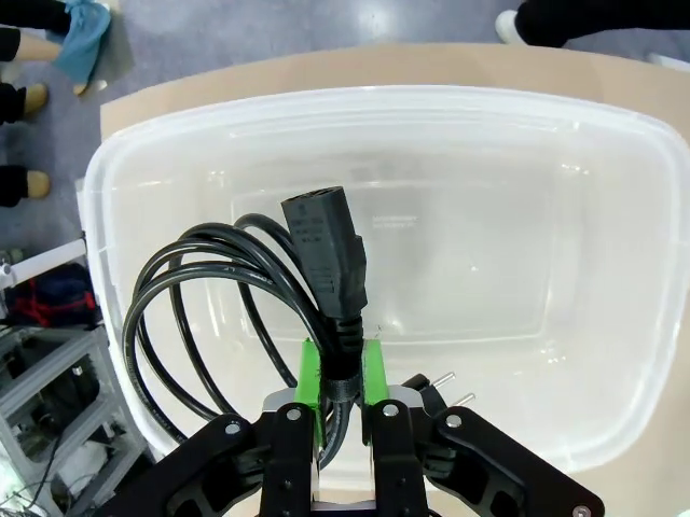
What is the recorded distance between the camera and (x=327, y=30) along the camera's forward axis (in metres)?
0.988

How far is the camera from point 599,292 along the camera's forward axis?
0.776 ft

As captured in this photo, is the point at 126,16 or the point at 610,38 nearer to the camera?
the point at 610,38

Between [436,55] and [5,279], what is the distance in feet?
4.032

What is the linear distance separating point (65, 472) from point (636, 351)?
1.938 metres

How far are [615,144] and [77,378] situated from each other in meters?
1.603

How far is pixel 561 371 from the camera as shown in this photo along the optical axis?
0.268 meters

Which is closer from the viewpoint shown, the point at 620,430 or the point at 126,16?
the point at 620,430

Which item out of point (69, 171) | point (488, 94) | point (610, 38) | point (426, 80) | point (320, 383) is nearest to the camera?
point (320, 383)

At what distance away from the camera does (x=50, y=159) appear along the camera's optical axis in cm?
122.8

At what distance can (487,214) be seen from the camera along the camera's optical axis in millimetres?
265

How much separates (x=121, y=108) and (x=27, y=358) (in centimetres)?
163.3

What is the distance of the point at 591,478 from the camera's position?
0.335 meters

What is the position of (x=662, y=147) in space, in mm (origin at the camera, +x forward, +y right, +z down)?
(141, 158, -59)

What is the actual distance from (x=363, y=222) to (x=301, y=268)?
140mm

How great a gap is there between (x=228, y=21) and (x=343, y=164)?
3.539 feet

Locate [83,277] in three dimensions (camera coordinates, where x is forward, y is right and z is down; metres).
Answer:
(1.288, -1.011, 0.046)

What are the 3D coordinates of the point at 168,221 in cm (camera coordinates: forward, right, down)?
(25.0, -12.0, -3.0)

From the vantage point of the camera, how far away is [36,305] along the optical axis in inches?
47.88

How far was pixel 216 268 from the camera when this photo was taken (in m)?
0.145

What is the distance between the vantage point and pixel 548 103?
5.90 inches

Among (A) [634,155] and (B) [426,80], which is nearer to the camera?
(A) [634,155]

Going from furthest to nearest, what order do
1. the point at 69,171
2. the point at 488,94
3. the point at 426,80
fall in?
the point at 69,171 > the point at 426,80 > the point at 488,94
